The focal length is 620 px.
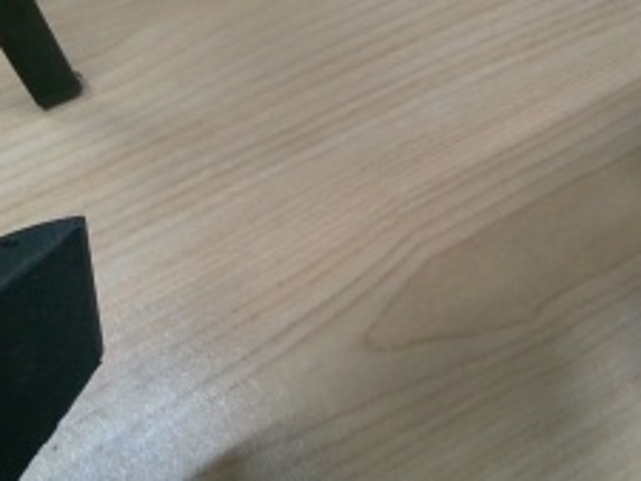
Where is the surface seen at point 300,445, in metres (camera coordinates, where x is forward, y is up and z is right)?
(0.173, -0.056, -0.005)

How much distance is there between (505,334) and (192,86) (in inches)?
6.08

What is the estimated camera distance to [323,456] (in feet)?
0.56

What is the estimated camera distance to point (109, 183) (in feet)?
0.74

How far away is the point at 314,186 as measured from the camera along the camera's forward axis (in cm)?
21.6

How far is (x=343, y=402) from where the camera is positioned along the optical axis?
17.7 centimetres

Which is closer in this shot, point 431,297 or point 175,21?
point 431,297

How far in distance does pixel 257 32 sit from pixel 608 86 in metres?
0.14

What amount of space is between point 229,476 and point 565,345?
101mm

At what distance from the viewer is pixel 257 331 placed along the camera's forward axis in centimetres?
18.8

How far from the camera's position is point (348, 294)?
0.19m

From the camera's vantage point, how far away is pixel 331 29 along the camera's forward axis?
26.4cm

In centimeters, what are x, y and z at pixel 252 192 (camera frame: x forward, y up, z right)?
(21.8, 1.7, -2.4)

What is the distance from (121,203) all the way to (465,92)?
13.6cm

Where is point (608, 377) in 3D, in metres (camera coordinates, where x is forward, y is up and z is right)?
(0.174, -0.038, 0.081)

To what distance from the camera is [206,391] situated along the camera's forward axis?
181mm

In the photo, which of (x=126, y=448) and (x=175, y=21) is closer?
(x=126, y=448)

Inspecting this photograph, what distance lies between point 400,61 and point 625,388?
148mm

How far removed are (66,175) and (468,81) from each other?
15.7 centimetres

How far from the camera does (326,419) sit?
175 mm

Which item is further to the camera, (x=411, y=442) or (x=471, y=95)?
(x=471, y=95)
